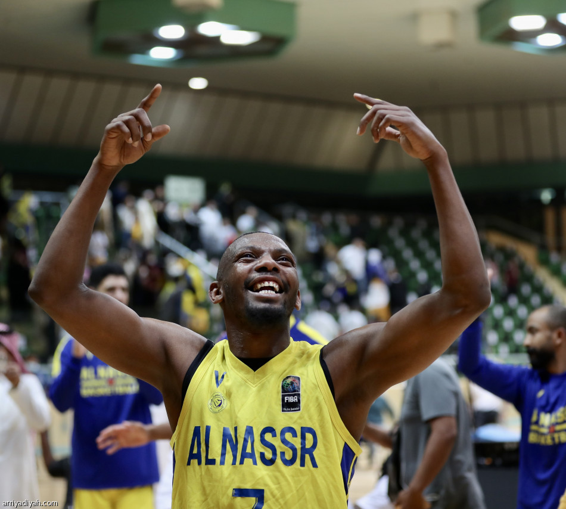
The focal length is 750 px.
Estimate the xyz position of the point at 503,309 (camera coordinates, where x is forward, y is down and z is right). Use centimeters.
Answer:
(1748, 128, 510)

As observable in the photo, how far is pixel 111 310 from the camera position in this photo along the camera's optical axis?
2.24 m

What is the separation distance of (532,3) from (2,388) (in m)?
9.00

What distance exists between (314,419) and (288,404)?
0.08 m

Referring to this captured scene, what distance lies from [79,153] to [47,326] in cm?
1065

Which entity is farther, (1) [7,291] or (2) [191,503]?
(1) [7,291]

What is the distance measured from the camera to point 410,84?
1897 cm

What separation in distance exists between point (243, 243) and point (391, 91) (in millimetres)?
17867

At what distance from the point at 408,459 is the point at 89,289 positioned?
2.37 m

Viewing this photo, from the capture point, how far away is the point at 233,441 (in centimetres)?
216

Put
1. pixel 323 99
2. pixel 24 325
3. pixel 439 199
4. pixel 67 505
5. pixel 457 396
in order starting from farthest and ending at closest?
1. pixel 323 99
2. pixel 24 325
3. pixel 67 505
4. pixel 457 396
5. pixel 439 199

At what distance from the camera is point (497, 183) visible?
22.6 m

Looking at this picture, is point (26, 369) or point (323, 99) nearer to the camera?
point (26, 369)

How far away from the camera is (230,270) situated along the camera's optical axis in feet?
7.80

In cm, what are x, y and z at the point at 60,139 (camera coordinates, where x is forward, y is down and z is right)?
(2055, -314, -606)

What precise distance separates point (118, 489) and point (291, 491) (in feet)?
6.67

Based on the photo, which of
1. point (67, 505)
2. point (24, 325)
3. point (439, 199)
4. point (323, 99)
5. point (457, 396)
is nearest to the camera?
point (439, 199)

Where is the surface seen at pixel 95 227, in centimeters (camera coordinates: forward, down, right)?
(1350, -47, -335)

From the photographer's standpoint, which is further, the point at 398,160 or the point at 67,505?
the point at 398,160

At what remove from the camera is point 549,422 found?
3.40m

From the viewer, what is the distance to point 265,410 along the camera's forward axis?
2.18 m

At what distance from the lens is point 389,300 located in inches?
632

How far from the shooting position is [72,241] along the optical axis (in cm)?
218
